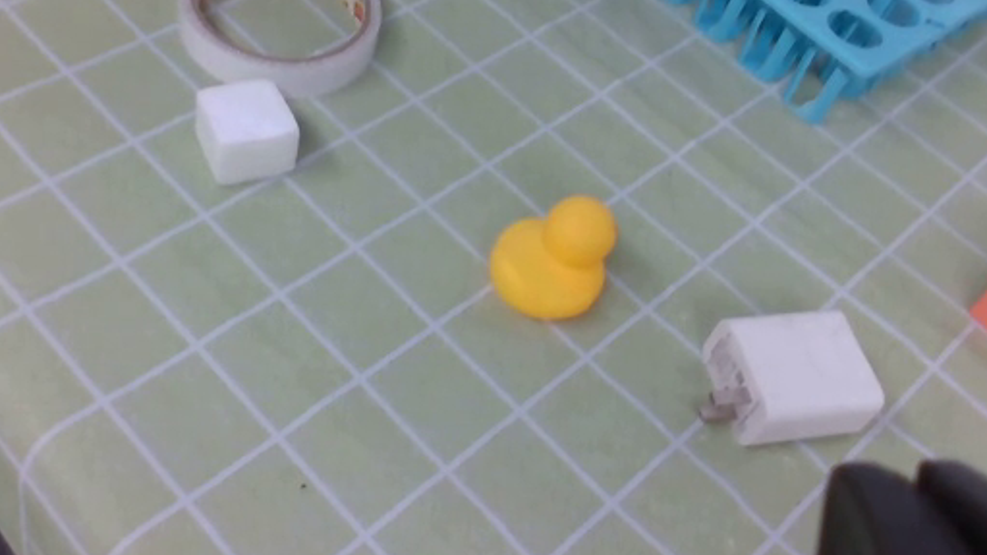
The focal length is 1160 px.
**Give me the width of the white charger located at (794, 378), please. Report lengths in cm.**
About 5.9 centimeters.

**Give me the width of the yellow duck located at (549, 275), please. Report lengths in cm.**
About 5.3 centimeters.

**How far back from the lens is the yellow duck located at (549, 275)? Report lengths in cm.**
About 46.1 centimeters.

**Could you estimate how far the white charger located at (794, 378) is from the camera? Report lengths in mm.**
About 447 millimeters.

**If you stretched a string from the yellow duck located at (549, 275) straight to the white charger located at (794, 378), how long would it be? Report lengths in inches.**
About 4.0 inches.

